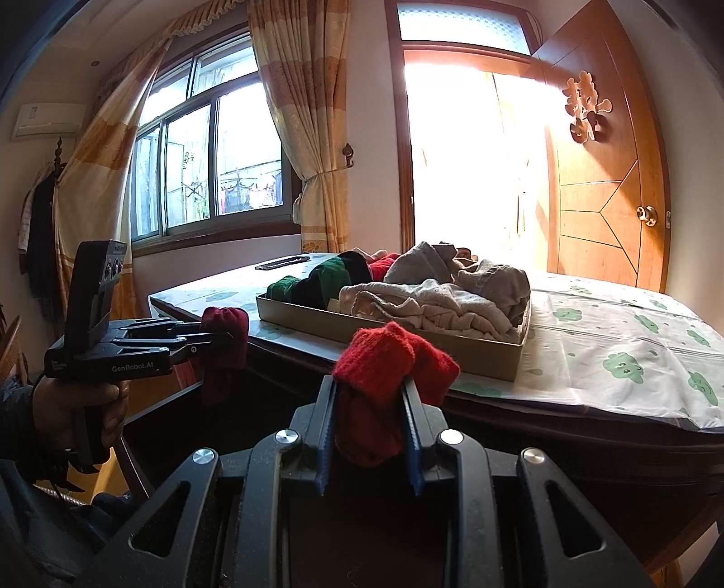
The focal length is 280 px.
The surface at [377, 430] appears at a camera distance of 10.4 centimeters.
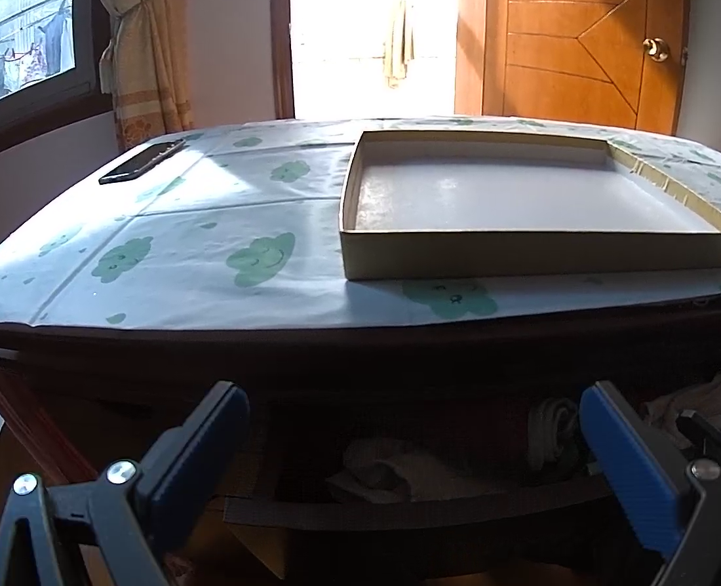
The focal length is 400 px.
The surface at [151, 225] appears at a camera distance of 30.3 centimeters.
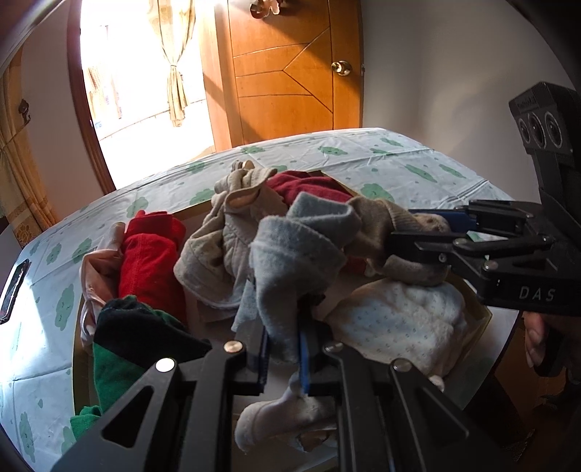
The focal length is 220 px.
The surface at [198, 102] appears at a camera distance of 214.3 centimeters.
